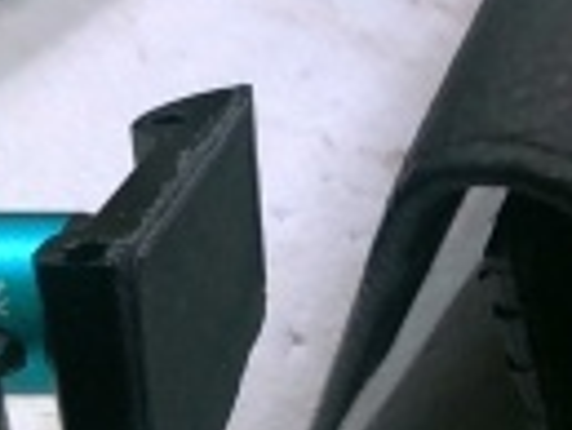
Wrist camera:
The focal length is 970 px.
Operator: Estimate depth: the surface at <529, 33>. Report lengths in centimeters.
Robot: It's roughly 8.7 cm from the lens.
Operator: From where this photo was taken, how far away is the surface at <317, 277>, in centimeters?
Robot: I'd say 18.1 cm.
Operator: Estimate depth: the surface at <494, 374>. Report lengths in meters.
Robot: I'd say 0.166 m.
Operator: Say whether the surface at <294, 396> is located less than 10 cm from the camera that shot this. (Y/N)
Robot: N
